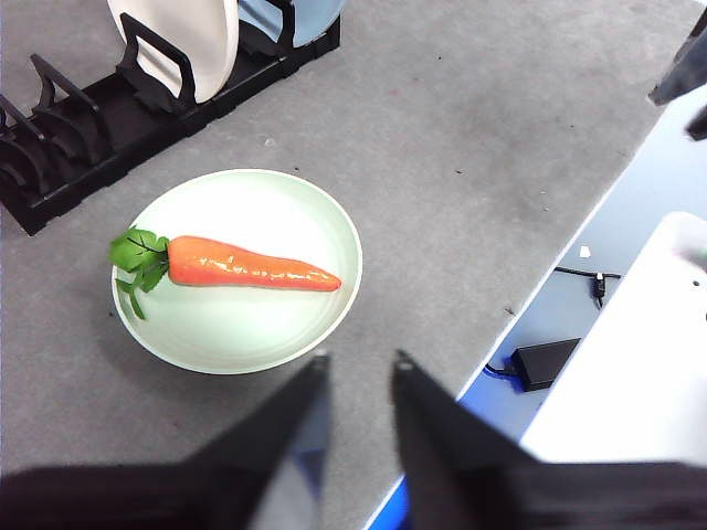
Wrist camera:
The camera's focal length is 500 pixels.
Question: Please compute the straight-line distance between pixel (x=320, y=186) and pixel (x=455, y=128). Give it in mm.
Answer: 165

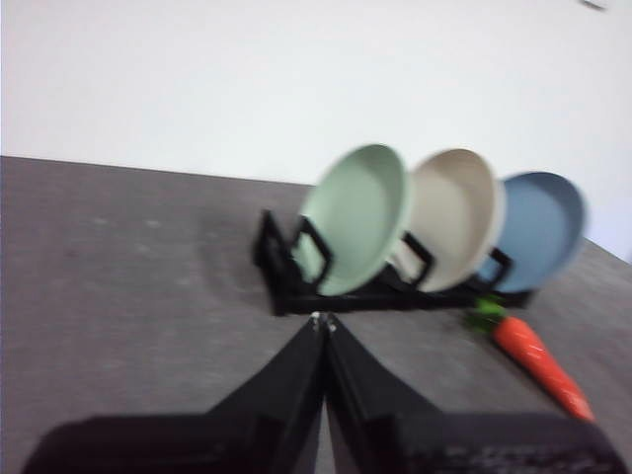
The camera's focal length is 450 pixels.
Question: Please compute the straight-line distance between pixel (x=1, y=339) and pixel (x=355, y=79). Give it in mm.
Answer: 682

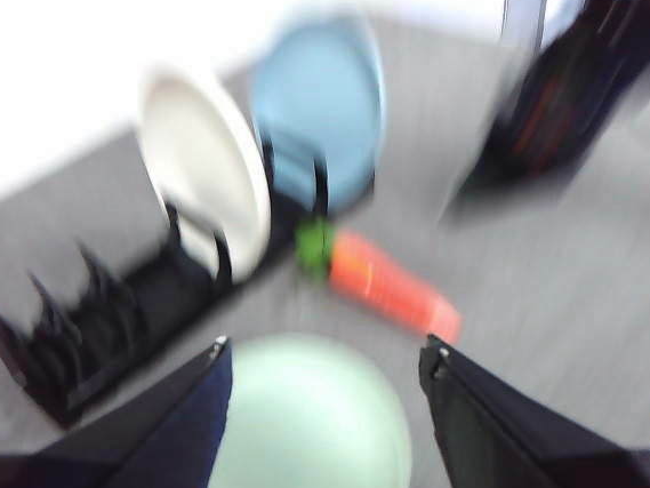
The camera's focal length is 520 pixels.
Question: Please compute the straight-line distance between pixel (x=263, y=80) and pixel (x=320, y=332). Give it in mm.
Answer: 310

